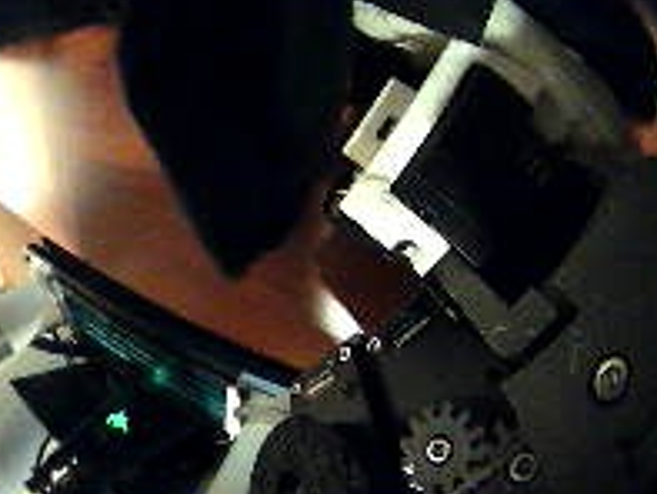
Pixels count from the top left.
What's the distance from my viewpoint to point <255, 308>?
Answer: 11.3 cm
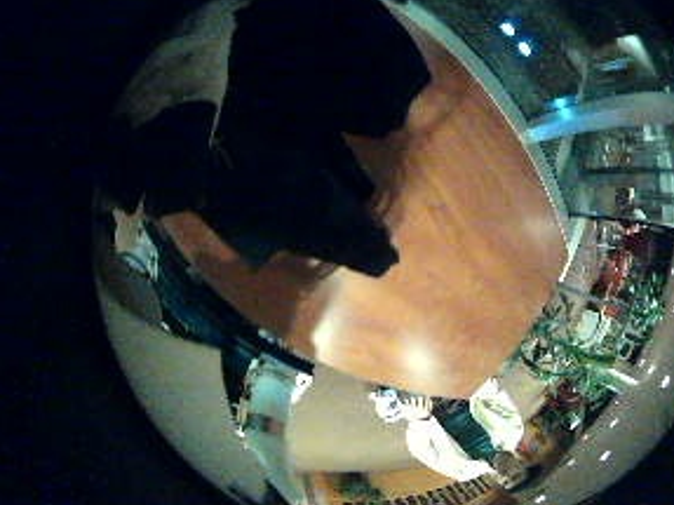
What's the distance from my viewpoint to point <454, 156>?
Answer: 21.5 cm
